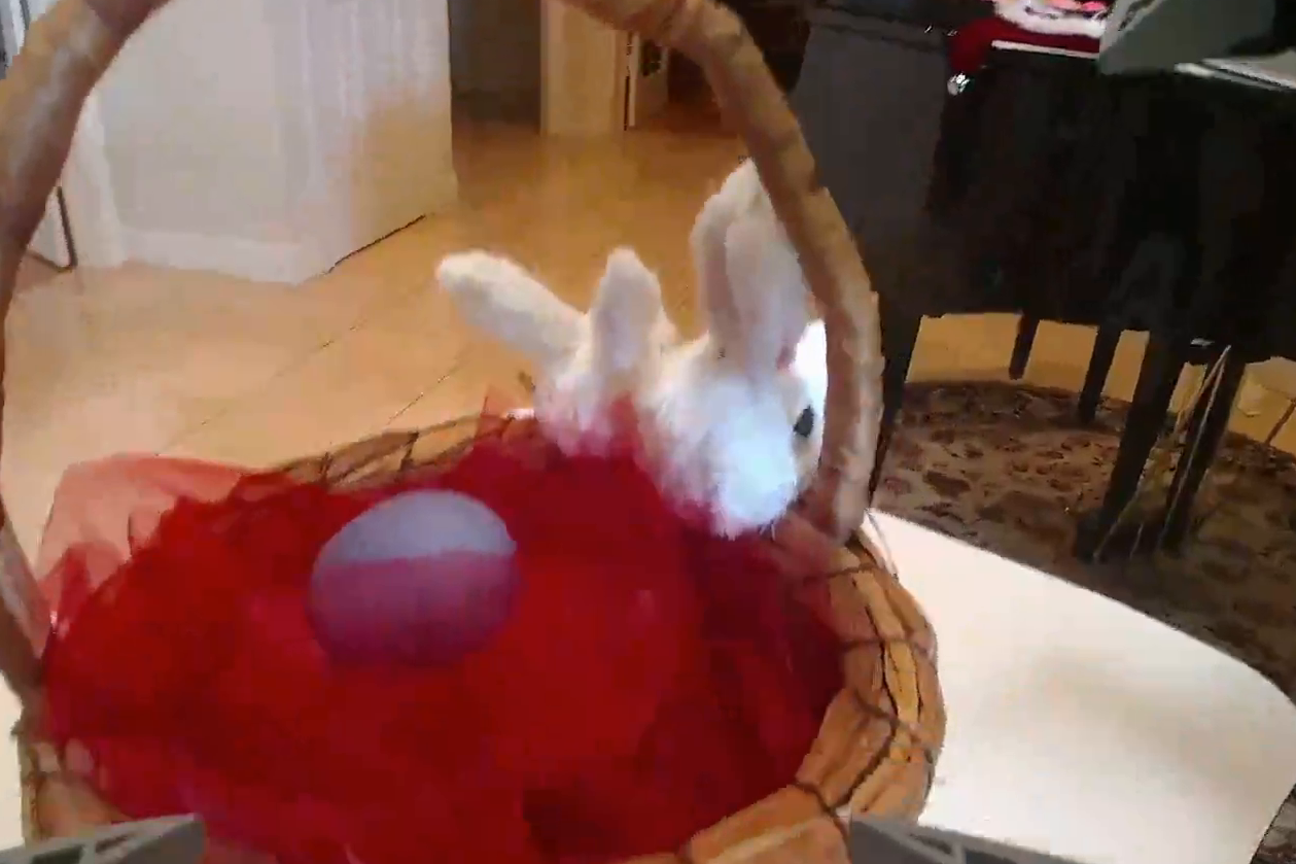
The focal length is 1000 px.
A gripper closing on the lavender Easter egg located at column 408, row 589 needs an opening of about 48 mm.
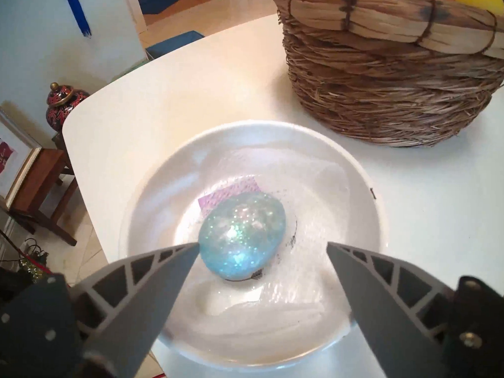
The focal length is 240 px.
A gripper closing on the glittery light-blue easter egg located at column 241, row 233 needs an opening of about 52 mm.
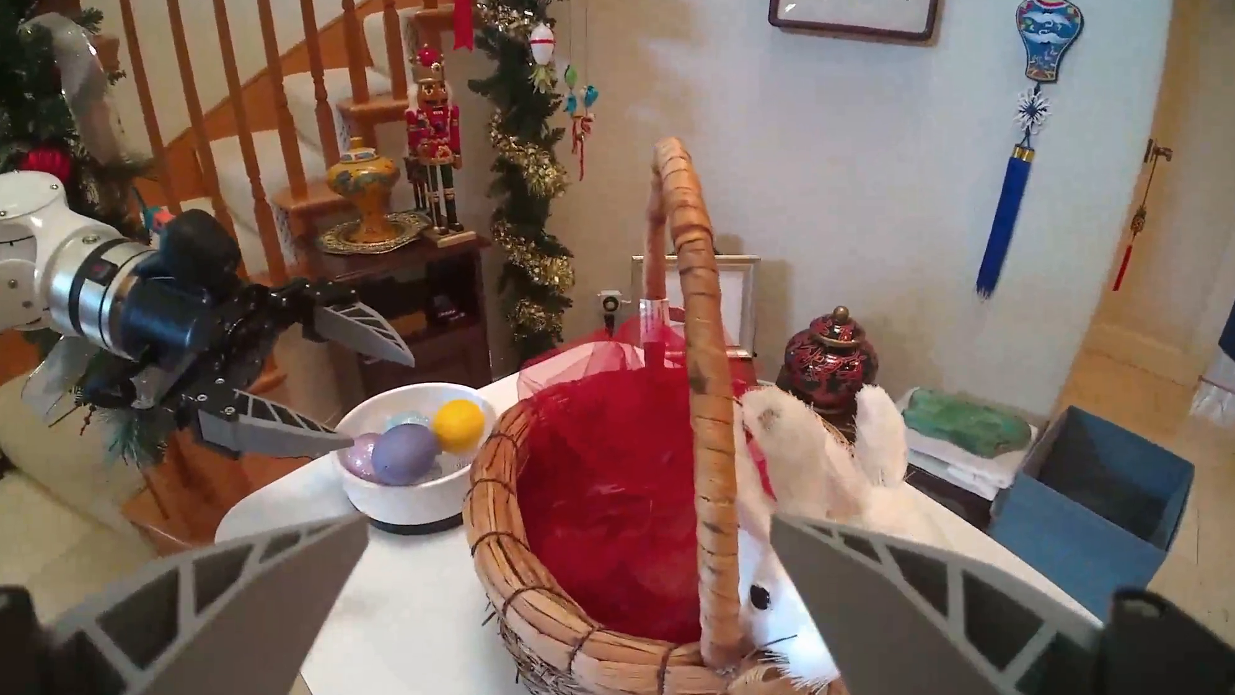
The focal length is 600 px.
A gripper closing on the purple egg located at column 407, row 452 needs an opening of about 47 mm.
